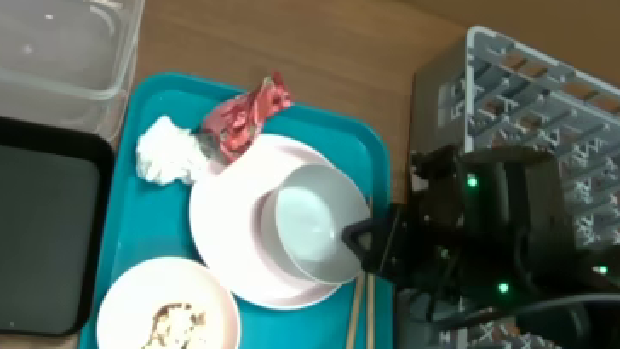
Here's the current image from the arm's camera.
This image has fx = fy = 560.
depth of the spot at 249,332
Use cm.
I'd say 52.7 cm.

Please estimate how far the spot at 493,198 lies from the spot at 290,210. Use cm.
23.8 cm or so.

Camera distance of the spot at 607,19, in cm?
Roughly 80.7 cm from the viewpoint.

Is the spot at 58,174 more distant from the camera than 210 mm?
yes

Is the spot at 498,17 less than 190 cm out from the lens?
yes

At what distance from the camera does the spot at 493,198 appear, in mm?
Looks like 407 mm.

